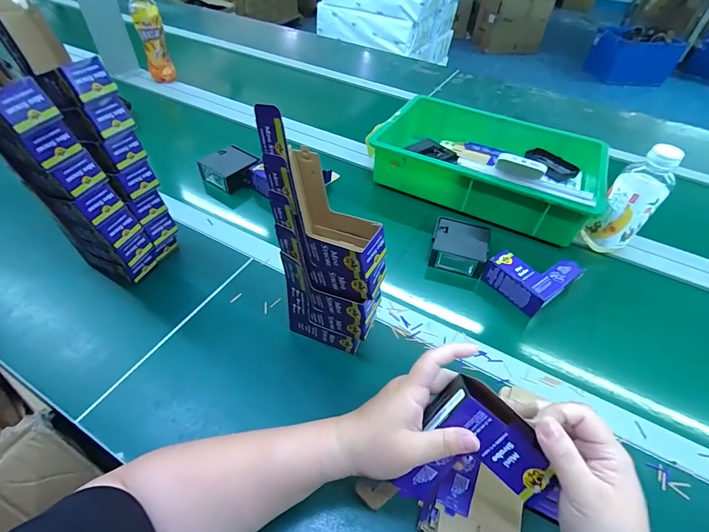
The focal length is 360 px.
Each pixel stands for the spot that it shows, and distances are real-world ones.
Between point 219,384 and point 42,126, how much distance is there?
1.096 ft

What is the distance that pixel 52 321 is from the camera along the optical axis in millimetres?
502

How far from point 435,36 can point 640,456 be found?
2086 millimetres

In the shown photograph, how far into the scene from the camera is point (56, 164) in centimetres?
39.0

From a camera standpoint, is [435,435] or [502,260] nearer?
[435,435]

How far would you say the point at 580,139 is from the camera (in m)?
0.73

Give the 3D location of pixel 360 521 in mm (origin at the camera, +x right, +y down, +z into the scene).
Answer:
(6, 250, 357)

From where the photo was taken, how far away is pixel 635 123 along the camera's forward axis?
103.6 centimetres

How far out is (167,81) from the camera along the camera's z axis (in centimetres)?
102.7

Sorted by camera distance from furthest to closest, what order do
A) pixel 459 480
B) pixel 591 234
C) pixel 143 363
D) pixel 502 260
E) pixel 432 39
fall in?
pixel 432 39
pixel 591 234
pixel 502 260
pixel 143 363
pixel 459 480

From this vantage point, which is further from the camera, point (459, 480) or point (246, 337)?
point (246, 337)

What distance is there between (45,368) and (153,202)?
0.25 meters

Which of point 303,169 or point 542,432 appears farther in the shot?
point 303,169

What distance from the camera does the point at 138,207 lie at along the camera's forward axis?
486 mm

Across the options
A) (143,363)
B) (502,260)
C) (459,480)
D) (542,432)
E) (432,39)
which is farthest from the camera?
(432,39)

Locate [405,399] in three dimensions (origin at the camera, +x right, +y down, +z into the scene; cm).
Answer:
(4.1, 10.9, 29.8)

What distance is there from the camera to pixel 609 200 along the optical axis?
0.59 meters

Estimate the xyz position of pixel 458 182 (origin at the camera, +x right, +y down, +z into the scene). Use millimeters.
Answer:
(182, -148, 640)

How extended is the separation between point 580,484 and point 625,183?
0.50 m

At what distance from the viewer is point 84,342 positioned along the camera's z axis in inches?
18.55

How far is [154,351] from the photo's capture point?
0.47 metres

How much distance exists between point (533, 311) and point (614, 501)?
1.014 feet

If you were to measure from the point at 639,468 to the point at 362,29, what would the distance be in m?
2.01
